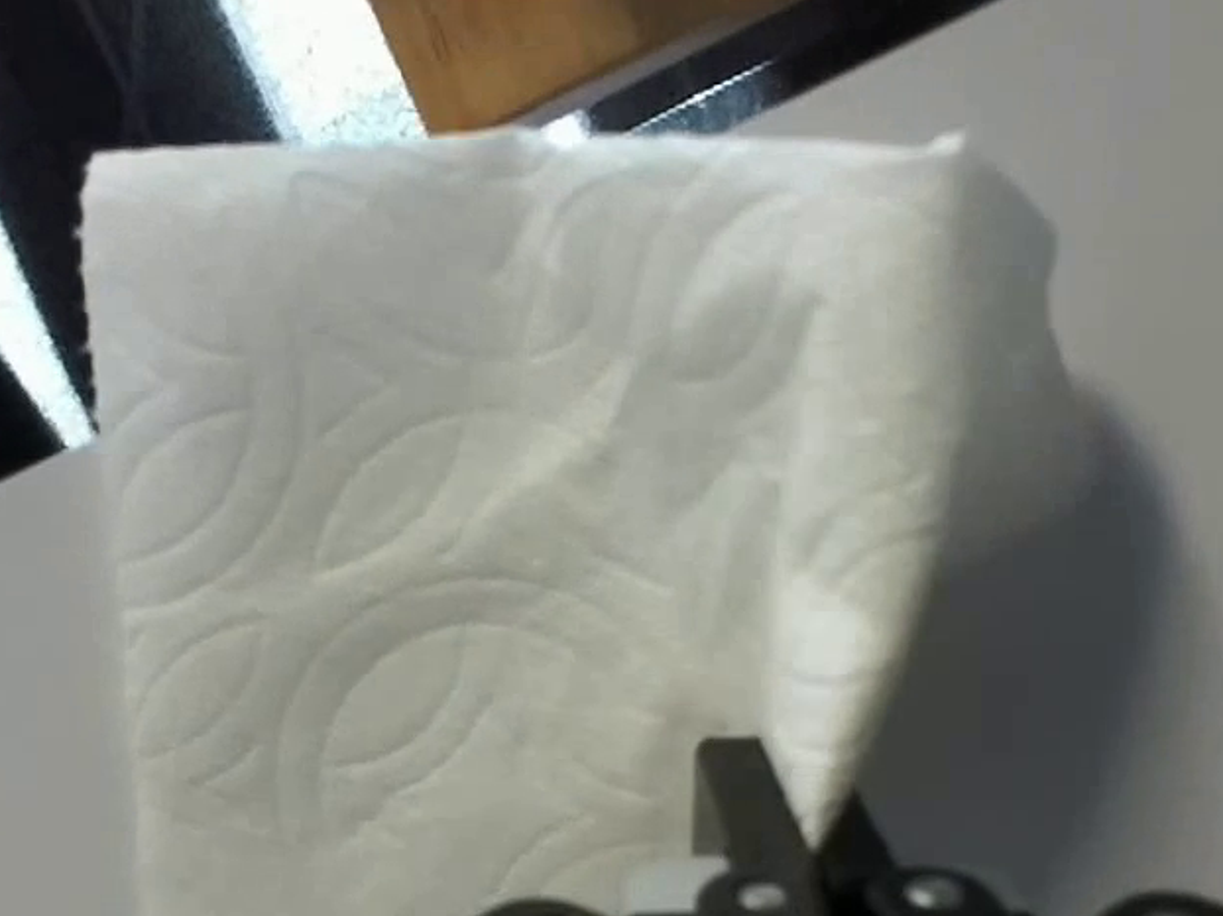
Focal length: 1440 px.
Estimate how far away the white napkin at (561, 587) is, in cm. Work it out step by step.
Actual size ~ 9.0 cm
Edges: (122, 626), (933, 555)
Size in pixels = sqrt((933 - 122)**2 + (626 - 555)**2) = 814 px
Depth = focal length * actual size / size in pixels = 1440 * 9.0 / 814 = 15.9 cm
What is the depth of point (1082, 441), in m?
0.177
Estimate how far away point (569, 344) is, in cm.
16.0
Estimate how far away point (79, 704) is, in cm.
19.4
